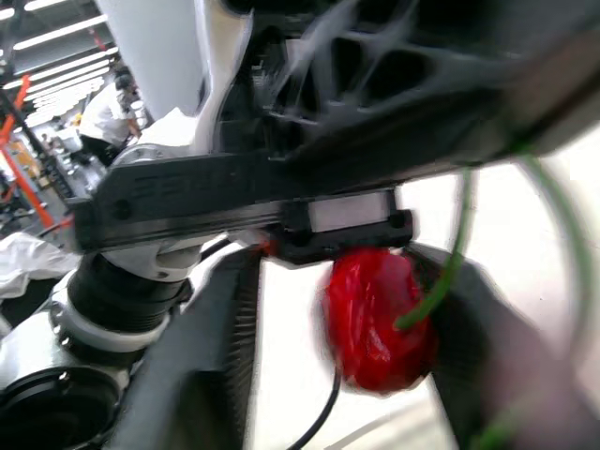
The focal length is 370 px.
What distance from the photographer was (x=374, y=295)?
69 millimetres

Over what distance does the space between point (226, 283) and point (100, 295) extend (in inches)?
6.11

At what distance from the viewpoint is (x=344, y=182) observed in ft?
0.25

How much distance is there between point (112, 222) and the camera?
8.4 centimetres

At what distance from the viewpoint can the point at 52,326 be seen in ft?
0.68

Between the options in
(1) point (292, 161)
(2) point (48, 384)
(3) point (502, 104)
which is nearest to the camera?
(3) point (502, 104)

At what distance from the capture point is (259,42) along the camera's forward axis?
0.10 metres

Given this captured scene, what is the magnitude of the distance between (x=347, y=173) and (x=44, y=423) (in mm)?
221

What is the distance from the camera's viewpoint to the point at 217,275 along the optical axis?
0.245 feet

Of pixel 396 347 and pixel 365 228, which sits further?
pixel 365 228

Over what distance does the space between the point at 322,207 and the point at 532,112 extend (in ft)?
0.16

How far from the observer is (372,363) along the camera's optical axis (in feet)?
0.21

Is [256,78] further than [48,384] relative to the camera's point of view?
No

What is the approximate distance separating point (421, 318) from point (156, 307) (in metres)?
0.18

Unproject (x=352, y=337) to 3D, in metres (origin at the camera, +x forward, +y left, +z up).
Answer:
(0.066, -0.009, -0.020)

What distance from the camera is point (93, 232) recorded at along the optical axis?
83mm

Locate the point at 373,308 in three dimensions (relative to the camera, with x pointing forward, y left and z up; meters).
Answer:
(0.067, -0.013, -0.015)

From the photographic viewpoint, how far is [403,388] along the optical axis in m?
0.07

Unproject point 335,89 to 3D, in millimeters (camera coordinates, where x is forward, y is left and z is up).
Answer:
(65, -6, 24)

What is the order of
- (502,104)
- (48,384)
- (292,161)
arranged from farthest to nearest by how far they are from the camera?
(48,384) > (292,161) > (502,104)

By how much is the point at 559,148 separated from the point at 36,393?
0.24 metres
